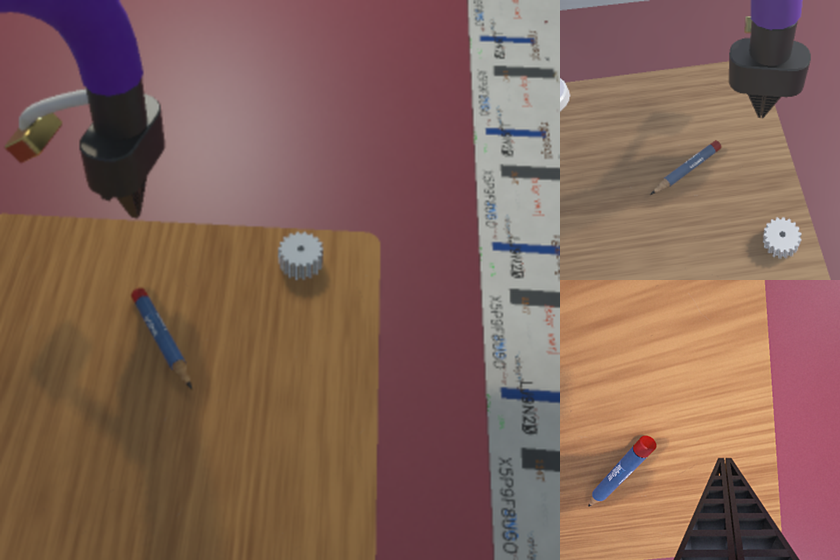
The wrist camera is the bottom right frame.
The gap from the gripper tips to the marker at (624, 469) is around 4.3 in.
